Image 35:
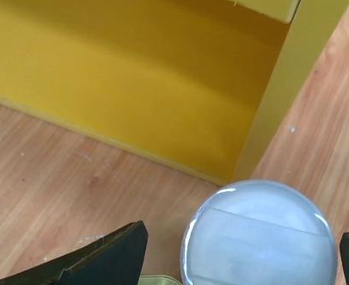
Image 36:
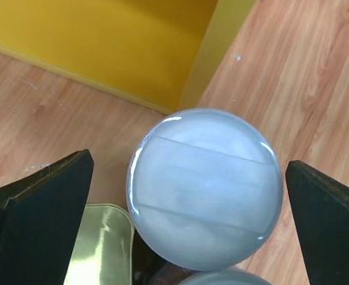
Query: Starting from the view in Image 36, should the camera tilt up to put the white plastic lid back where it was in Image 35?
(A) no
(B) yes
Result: (B)
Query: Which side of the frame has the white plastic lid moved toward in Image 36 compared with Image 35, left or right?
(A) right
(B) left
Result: (B)
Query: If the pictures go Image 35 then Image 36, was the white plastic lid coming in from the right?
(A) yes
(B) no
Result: (A)
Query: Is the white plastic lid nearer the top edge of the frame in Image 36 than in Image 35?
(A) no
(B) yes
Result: (B)
